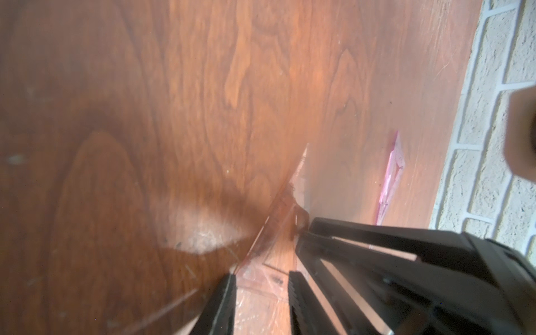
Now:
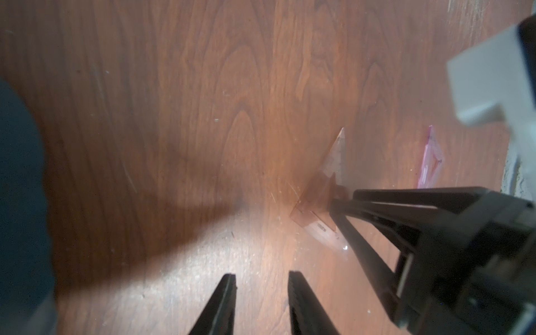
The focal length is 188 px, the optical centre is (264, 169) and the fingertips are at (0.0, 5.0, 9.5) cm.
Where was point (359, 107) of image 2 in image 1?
[325, 112]
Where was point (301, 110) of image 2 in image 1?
[236, 123]
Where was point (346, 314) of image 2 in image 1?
out of view
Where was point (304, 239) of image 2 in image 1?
[252, 303]
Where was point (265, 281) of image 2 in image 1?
out of view
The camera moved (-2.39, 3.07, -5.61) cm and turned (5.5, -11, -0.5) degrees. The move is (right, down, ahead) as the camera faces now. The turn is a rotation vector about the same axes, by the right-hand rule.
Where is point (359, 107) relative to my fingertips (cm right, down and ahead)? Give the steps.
In image 1: (325, 112)
Lens distortion: small
With the camera's turn undone = (325, 112) rotated by (-5.5, 11, 0.5) degrees = (366, 128)
Parallax in y = 128 - 107 = 21 px
Pixels from centre = 128 - 169 = -41 px
Depth = (focal length · move down - pixels from centre · move ahead) / parallax = (188 · 3.07 - (-41) · (-5.61)) / 21 = (577.16 - 230.01) / 21 = 347.15 / 21 = 16.5 cm
Right of the camera ≈ 8.4 cm
Down from the camera ≈ -5.1 cm
Offset = (right, down, depth) - fingertips = (8.4, -5.1, 16.5) - (0.0, 5.0, 9.5) = (8.4, -10.1, 7.0) cm
If I closed now, would that point be between the fingertips? no
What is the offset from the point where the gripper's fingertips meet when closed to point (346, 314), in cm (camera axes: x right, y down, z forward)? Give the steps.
In image 1: out of view, so can't triangulate
Depth ≈ 19.6 cm
Right of the camera ≈ 8.6 cm
Down from the camera ≈ 14.2 cm
Offset = (right, down, depth) - fingertips = (8.6, 14.2, 19.6) - (0.0, 5.0, 9.5) = (8.6, 9.2, 10.1) cm
If I closed now, would that point be between the fingertips? no
